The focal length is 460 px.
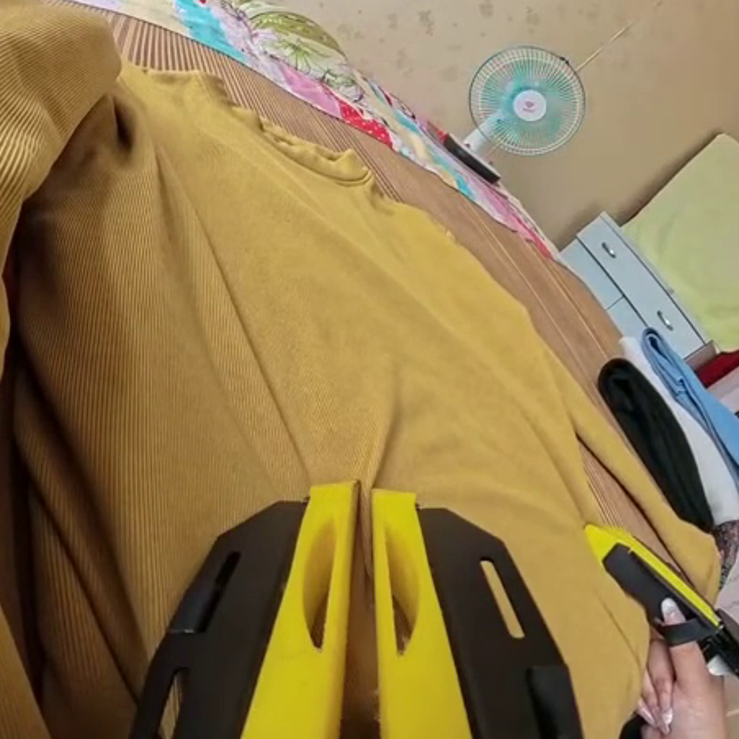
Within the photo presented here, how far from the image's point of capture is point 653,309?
1989 mm

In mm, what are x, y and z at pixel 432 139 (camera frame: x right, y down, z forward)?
(185, -707, 1357)

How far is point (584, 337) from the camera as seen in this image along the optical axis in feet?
2.78

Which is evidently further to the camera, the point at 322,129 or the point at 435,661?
the point at 322,129

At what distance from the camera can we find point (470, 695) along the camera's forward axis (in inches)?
2.40

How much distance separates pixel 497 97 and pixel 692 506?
4.373ft

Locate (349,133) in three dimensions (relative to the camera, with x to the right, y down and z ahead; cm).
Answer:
(-3.2, -38.8, 72.7)

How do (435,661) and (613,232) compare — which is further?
(613,232)

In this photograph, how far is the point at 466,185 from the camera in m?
1.12

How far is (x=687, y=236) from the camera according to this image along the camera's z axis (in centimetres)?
199.9

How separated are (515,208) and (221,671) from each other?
5.195ft

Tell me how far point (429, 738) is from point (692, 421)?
0.75 metres

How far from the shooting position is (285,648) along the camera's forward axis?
0.07 meters

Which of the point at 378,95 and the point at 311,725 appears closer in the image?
the point at 311,725

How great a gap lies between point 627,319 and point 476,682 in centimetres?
236.3

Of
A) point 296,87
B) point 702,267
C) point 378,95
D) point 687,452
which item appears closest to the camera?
point 687,452

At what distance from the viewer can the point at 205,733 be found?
5.2 centimetres

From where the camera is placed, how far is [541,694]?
2.41 inches

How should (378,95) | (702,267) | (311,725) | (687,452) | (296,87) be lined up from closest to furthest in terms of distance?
(311,725) → (687,452) → (296,87) → (378,95) → (702,267)

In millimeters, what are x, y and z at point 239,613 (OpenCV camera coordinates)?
(-25, 45, 76)

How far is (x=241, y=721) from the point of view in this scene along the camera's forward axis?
0.181 ft

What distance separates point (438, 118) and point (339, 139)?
1176mm

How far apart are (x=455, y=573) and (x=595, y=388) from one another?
2.230ft
